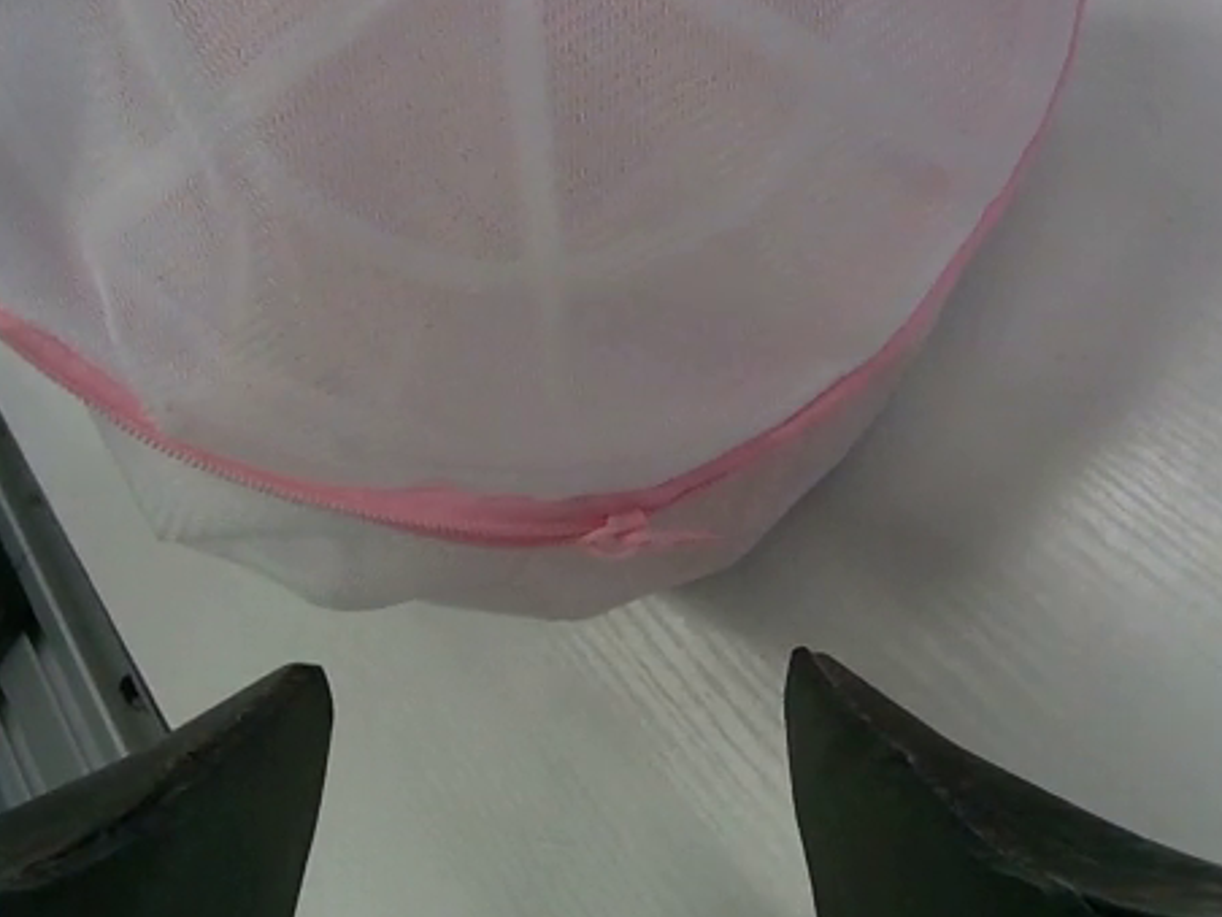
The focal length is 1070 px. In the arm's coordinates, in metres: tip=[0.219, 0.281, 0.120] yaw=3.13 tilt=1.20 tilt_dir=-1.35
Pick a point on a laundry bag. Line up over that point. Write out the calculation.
Laundry bag: at (536, 212)
Where the gripper would land: (794, 730)
Error right in the picture ≈ 0.016 m (measured in the arm's xy plane; from this camera angle, the point appears left of the landing spot)
Error up in the picture ≈ 0.053 m
Picture right, in the arm's axes = (cos(yaw), sin(yaw)) = (cos(3.13), sin(3.13)) = (-1.000, 0.012)
Picture up, in the arm's axes = (-sin(yaw), cos(yaw)) = (-0.012, -1.000)
Move = error right · picture right + error up · picture up = 0.016 · (-1.000, 0.012) + 0.053 · (-0.012, -1.000) = (-0.017, -0.053) m
Target = tip + move = (0.219, 0.281) + (-0.017, -0.053) = (0.202, 0.228) m
Length of the move = √((-0.017)² + (-0.053)²) = 0.056 m
Lined up before the move (within 0.02 m)? 0.056 ≥ 0.02, so no
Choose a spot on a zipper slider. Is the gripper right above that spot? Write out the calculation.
Zipper slider: at (615, 534)
Where the gripper would land: (794, 730)
Error right in the picture ≈ 0.006 m (measured in the arm's xy plane; from this camera angle, the point appears left of the landing spot)
Error up in the picture ≈ 0.022 m
Picture right, in the arm's axes = (cos(yaw), sin(yaw)) = (cos(3.13), sin(3.13)) = (-1.000, 0.012)
Picture up, in the arm's axes = (-sin(yaw), cos(yaw)) = (-0.012, -1.000)
Move = error right · picture right + error up · picture up = 0.006 · (-1.000, 0.012) + 0.022 · (-0.012, -1.000) = (-0.006, -0.022) m
Target = tip + move = (0.219, 0.281) + (-0.006, -0.022) = (0.213, 0.259) m
Length of the move = √((-0.006)² + (-0.022)²) = 0.023 m
Lined up (within 0.02 m)? 0.023 ≥ 0.02, so no
